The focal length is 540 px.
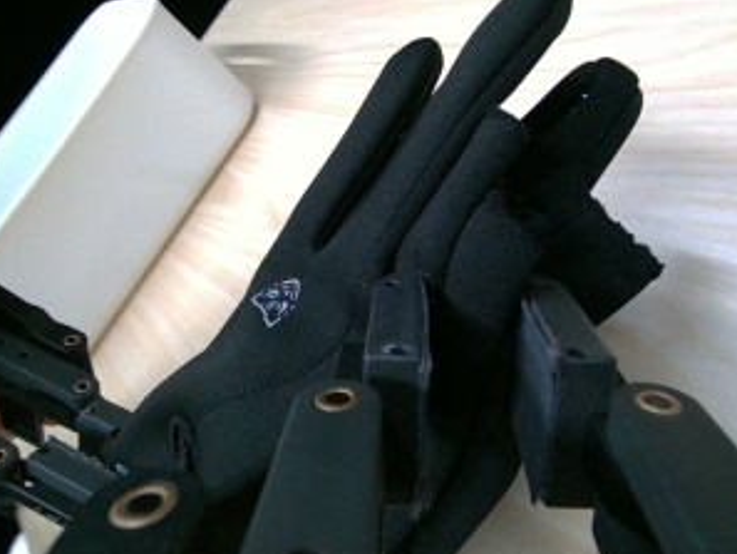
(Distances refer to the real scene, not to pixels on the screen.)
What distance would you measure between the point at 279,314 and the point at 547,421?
0.074m

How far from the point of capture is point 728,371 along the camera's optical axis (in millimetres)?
141

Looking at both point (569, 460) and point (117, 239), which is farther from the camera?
point (117, 239)

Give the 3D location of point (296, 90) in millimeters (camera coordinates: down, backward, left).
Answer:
(-134, -392, 51)

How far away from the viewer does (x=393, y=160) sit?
0.122m

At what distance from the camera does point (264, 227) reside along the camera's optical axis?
33.3 cm

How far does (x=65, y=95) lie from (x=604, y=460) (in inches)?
21.72

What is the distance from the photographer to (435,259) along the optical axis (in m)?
0.097

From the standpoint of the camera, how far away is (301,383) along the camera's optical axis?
0.375 ft

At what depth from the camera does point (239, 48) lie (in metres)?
0.512

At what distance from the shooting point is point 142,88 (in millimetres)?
351

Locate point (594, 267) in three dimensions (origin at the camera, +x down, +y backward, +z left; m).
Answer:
(-0.002, -0.100, -0.043)

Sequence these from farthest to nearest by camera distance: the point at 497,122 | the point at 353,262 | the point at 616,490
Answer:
the point at 353,262, the point at 497,122, the point at 616,490

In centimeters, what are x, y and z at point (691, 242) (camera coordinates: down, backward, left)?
(-1.1, -16.4, -10.3)

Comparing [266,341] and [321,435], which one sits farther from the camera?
[266,341]

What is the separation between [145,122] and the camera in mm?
359

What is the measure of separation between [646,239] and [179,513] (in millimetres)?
167

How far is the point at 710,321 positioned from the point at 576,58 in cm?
13.7

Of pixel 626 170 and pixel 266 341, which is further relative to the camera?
pixel 626 170

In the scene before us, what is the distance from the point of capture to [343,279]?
0.119 metres

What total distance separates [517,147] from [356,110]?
0.829 ft

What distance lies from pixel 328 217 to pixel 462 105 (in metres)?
0.045

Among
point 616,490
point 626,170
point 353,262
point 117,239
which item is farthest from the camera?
point 117,239
